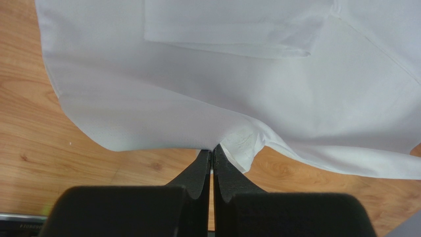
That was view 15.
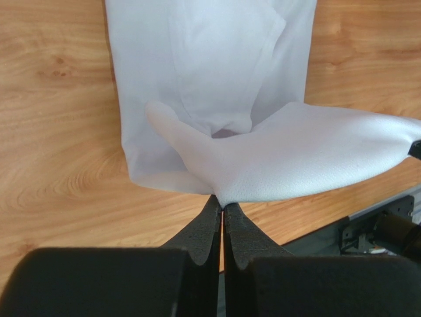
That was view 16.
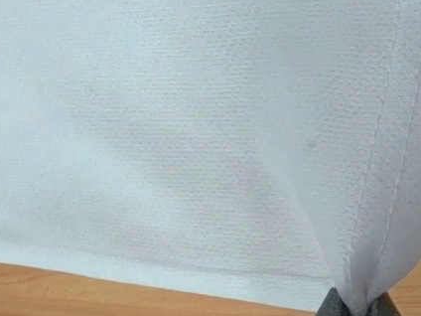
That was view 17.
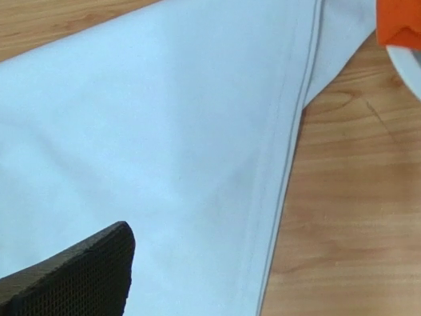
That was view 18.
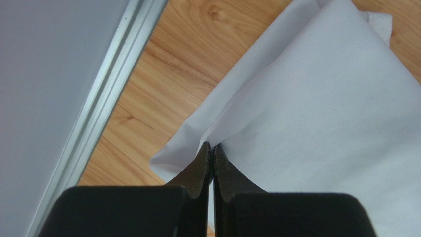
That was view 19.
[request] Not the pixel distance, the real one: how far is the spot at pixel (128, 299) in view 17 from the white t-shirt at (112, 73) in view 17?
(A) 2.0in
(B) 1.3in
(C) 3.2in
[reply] (C) 3.2in
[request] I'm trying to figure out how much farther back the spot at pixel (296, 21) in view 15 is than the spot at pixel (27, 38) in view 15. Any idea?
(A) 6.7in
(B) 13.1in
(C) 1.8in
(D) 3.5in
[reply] (C) 1.8in
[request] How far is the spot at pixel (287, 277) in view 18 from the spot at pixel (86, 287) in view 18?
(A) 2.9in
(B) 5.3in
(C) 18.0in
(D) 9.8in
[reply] (D) 9.8in
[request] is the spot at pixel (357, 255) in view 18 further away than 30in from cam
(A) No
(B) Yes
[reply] (A) No
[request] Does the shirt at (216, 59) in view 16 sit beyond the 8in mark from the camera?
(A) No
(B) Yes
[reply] (B) Yes
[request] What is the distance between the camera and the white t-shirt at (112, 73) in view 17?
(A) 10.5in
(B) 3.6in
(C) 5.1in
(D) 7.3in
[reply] (D) 7.3in
